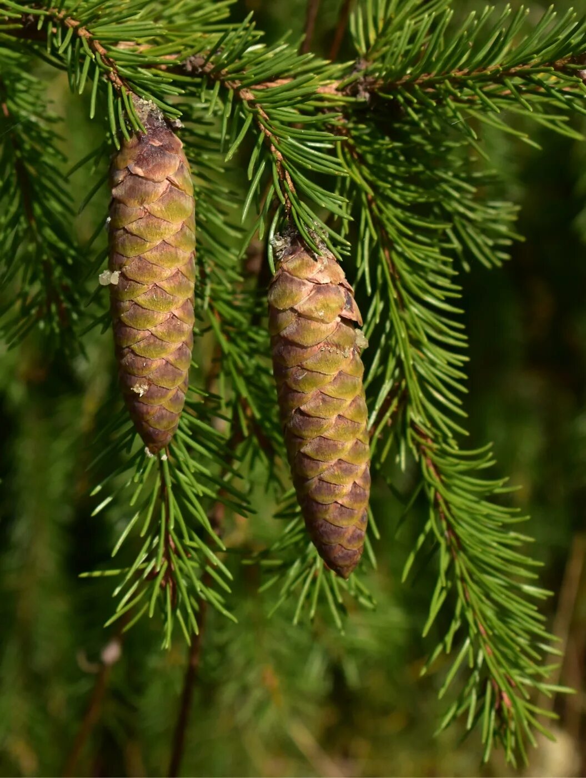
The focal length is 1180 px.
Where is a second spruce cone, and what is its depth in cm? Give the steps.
Position in the image: (322, 398)
Edge pixels: (294, 234), (344, 577)
Span in pixels = √((344 − 294)² + (577 − 234)²) = 347 px
Physical span ≈ 9.4 cm
Depth = focal length × physical span ÷ span in pixels = 1180 × 9.4 ÷ 347 = 32.0 cm
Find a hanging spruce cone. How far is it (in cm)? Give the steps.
Position in the image: (151, 278)
Edge pixels: (151, 107), (154, 450)
Span in pixels = √((154 − 151)² + (450 − 107)²) = 343 px
Physical span ≈ 9.2 cm
Depth = focal length × physical span ÷ span in pixels = 1180 × 9.2 ÷ 343 = 31.7 cm
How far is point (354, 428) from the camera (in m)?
0.322
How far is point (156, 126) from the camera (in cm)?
32.3
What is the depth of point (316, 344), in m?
0.319
